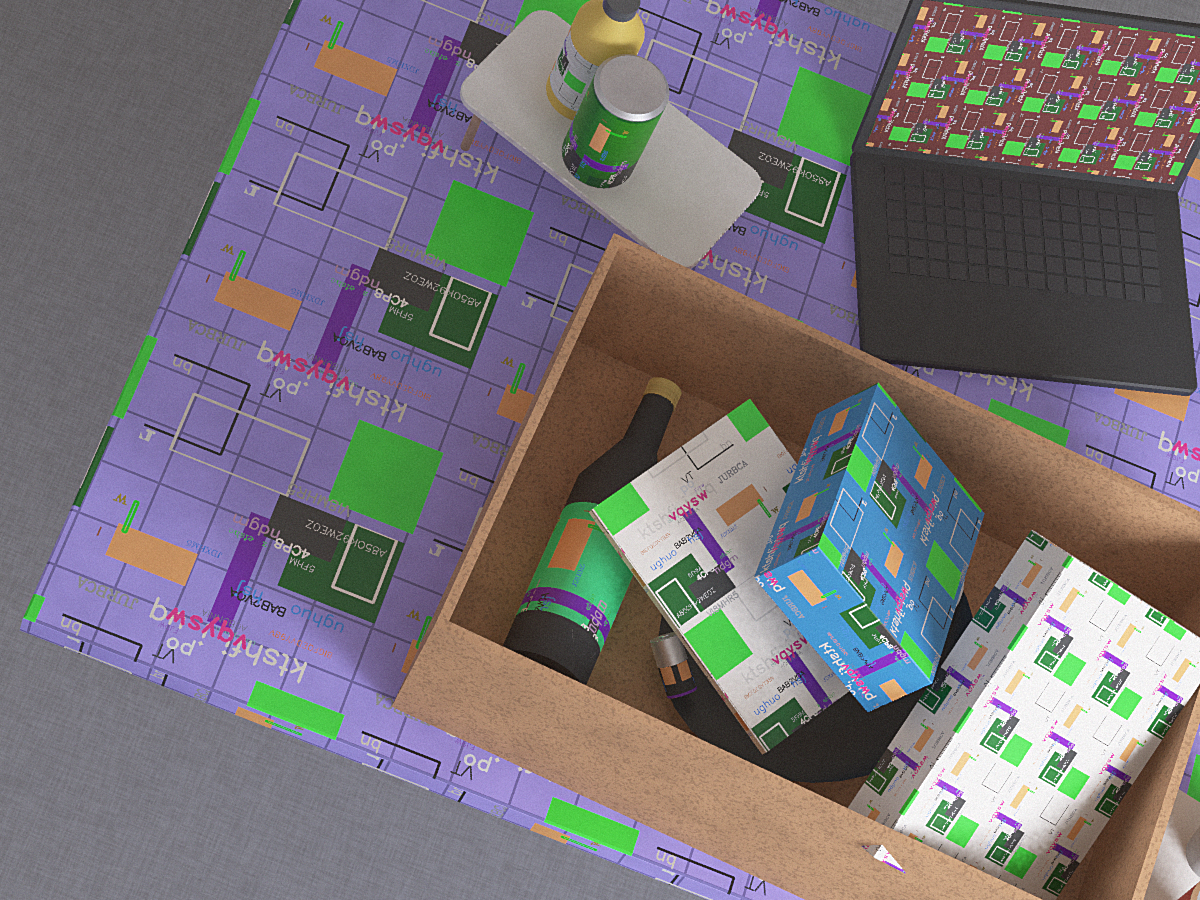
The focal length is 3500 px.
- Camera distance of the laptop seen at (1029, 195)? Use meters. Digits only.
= 3.24
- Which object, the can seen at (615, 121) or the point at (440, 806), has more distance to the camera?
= point at (440, 806)
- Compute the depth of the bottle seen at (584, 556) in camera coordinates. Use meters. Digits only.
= 2.88
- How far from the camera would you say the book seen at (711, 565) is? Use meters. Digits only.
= 2.85
